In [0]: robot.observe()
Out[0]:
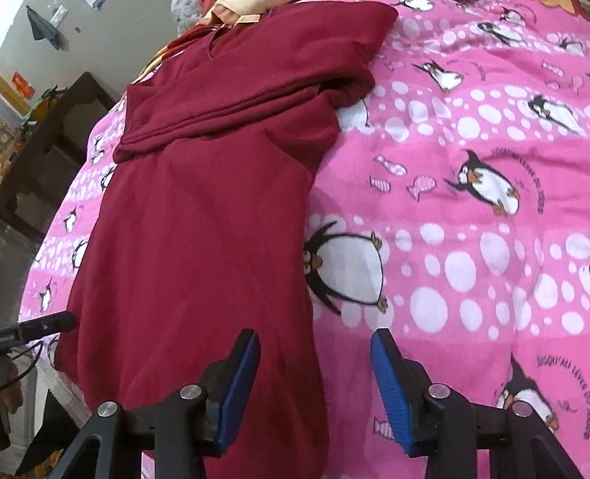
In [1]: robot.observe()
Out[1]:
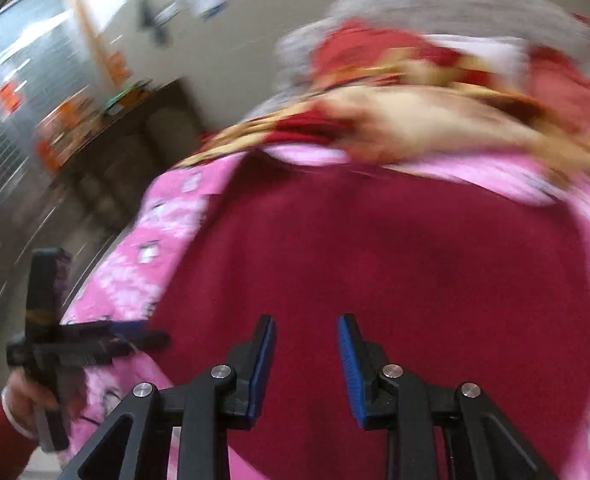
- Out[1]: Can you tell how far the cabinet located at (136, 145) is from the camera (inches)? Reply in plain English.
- 78.9 inches from the camera.
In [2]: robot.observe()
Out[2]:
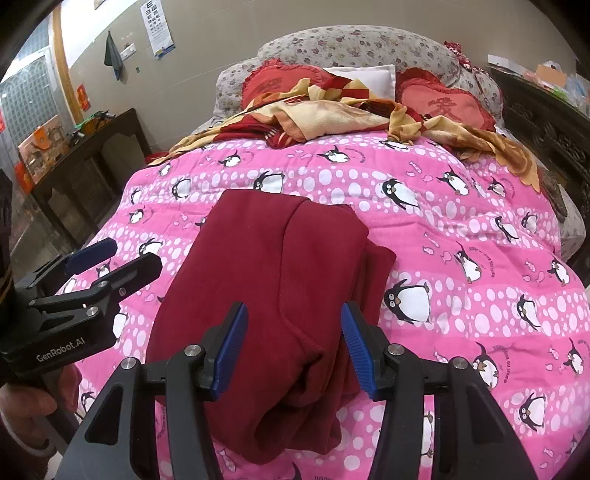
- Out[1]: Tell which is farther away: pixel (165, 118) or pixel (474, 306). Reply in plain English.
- My answer is pixel (165, 118).
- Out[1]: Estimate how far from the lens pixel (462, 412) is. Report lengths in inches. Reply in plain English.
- It's about 2.0 inches away.
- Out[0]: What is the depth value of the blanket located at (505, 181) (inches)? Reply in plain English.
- 5.9 inches from the camera.
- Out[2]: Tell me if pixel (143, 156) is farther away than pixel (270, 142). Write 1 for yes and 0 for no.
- 1
